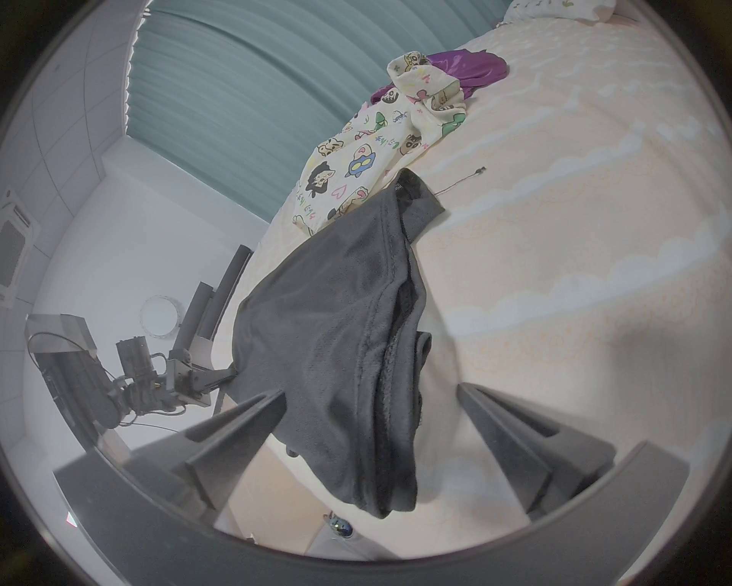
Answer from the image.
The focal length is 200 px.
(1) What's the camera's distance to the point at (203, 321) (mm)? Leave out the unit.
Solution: 1776
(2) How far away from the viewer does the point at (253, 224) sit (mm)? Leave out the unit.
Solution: 2267
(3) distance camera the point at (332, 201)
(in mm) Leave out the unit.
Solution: 235
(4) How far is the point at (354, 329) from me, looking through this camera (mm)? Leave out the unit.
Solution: 116
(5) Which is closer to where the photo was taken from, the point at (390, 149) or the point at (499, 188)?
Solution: point at (499, 188)
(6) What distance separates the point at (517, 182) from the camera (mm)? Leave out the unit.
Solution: 97
